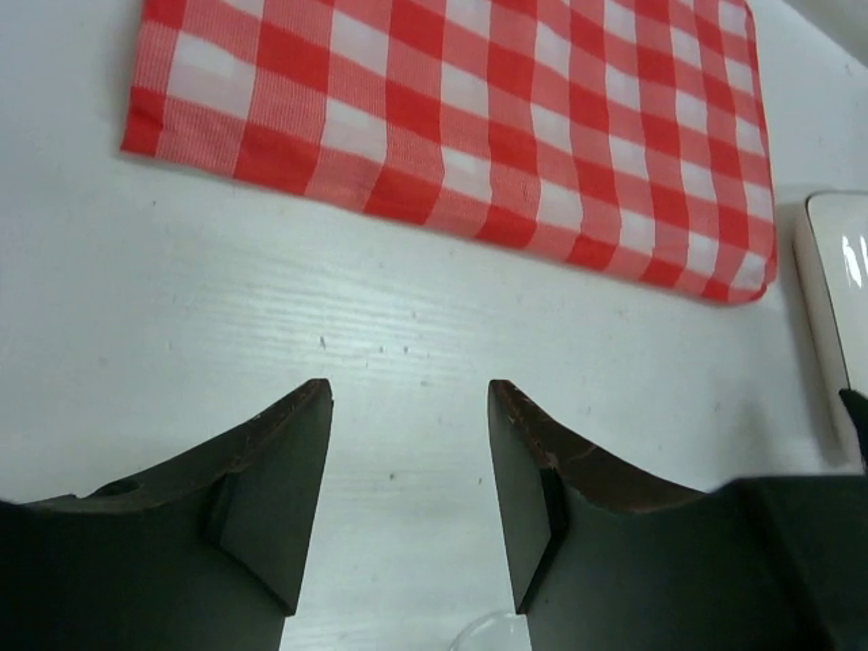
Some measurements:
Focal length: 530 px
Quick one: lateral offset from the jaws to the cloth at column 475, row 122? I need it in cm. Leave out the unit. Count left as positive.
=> -2.8
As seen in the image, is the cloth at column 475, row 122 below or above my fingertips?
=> Above.
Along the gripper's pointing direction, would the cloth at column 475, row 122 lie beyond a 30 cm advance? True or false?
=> False.
